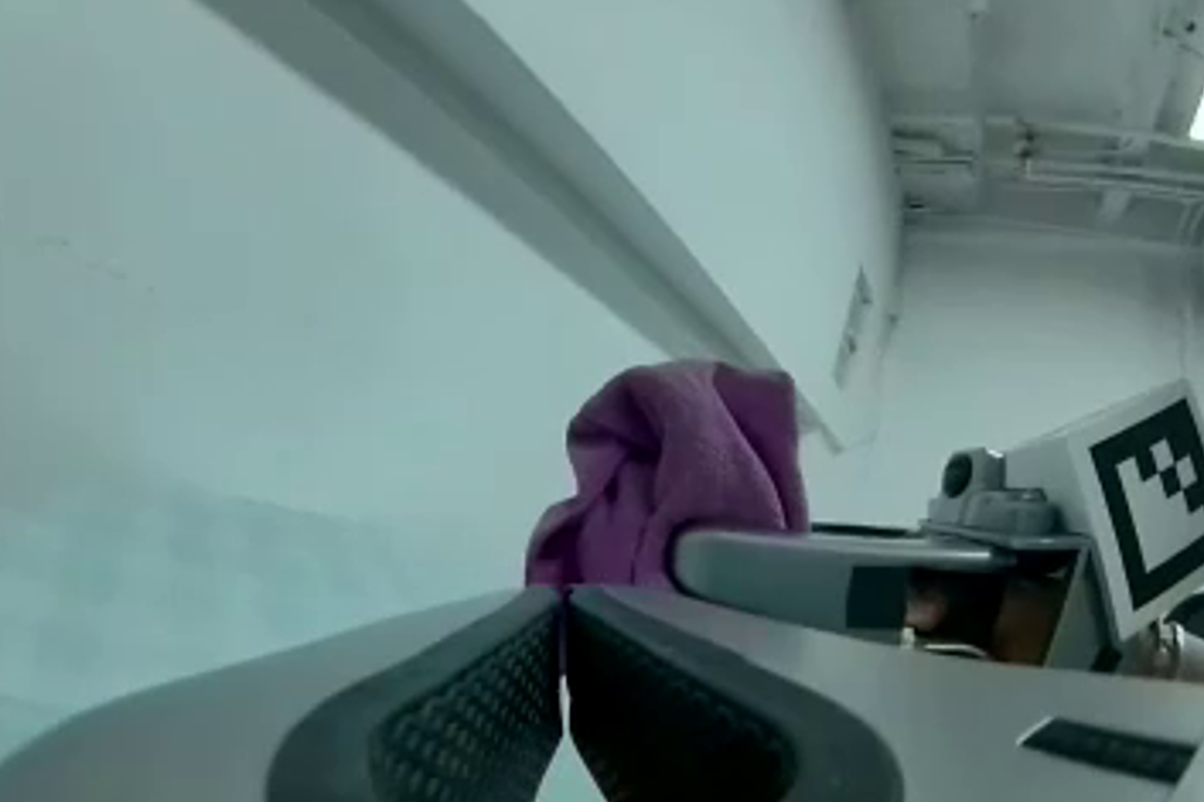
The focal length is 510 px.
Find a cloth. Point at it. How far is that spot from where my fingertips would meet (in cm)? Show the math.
Where the fingertips would meet: pixel (587, 575), depth ~ 11.0 cm
Cloth: pixel (666, 469), depth ~ 17.1 cm
Ahead = object depth - fingertip depth = 17.1 - 11.0 = 6.1 cm
Right of the fingertips ~ 3.1 cm
Down from the fingertips ~ -0.9 cm
Distance = sqrt(ahead**2 + right**2 + down**2) = sqrt(6.1**2 + 3.1**2 + (-0.9)**2) = 6.9 cm
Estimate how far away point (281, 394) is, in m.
0.665
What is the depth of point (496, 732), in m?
0.078
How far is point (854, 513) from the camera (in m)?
2.590
